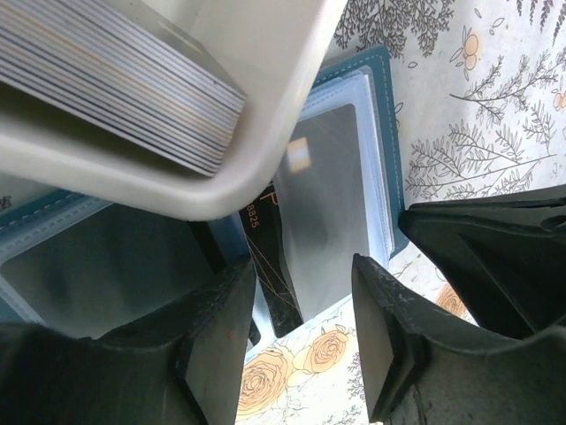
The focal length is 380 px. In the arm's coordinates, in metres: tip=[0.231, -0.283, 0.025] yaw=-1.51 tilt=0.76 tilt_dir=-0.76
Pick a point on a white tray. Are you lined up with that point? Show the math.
White tray: at (263, 35)
Spot straight below the gripper: (299, 259)
Offset right in the image ≈ -0.032 m
Offset up in the image ≈ 0.079 m
Image right, in the arm's axes = (cos(yaw), sin(yaw)) = (cos(-1.51), sin(-1.51)) = (0.061, -0.998)
Image up, in the arm's axes = (-sin(yaw), cos(yaw)) = (0.998, 0.061)
Move = offset right × image right + offset up × image up = -0.032 × (0.061, -0.998) + 0.079 × (0.998, 0.061) = (0.077, 0.037) m
New position = tip + move = (0.231, -0.283) + (0.077, 0.037) = (0.308, -0.246) m
Distance to move = √(0.077² + 0.037²) = 0.085 m
Lined up (within 0.02 m)? 0.085 ≥ 0.02, so no
